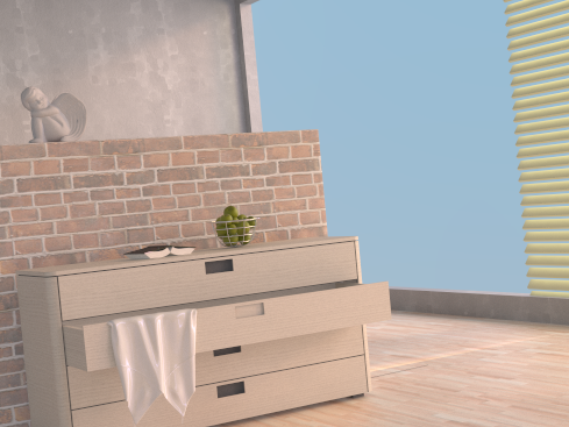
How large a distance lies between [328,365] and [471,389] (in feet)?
1.80

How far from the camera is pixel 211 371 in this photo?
359 cm

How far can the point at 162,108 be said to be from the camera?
7.94 meters

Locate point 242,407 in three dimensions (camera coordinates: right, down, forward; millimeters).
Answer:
(-146, 685, 3646)

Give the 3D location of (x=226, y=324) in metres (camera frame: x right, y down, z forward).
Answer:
(-0.19, 0.36, 3.40)

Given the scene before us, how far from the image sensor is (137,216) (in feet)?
13.0

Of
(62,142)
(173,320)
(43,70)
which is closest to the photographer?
(173,320)

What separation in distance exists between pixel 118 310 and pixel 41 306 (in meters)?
0.25

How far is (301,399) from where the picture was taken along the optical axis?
3757 millimetres

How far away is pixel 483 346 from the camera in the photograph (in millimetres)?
4814

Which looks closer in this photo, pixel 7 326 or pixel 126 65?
pixel 7 326

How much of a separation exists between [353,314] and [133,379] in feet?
2.70

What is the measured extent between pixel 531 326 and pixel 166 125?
3.66 metres

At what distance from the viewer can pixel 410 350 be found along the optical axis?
490cm

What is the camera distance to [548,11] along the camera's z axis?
5179 mm

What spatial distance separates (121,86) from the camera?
780 centimetres

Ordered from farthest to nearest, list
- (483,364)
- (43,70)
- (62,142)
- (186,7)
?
(186,7) → (43,70) → (483,364) → (62,142)

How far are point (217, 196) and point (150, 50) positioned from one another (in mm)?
4026

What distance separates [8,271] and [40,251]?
0.43ft

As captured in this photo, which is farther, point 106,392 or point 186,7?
point 186,7

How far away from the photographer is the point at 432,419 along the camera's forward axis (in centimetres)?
340

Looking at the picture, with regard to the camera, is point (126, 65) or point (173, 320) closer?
point (173, 320)

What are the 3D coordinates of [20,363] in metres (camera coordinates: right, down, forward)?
(-0.93, 0.53, 3.75)
